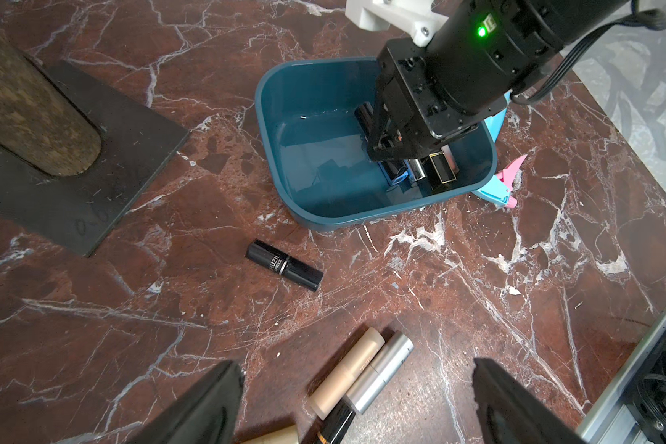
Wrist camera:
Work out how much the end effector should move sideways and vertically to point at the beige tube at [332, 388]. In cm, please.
2 left / 13 down
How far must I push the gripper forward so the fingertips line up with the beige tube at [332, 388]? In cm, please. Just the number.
8
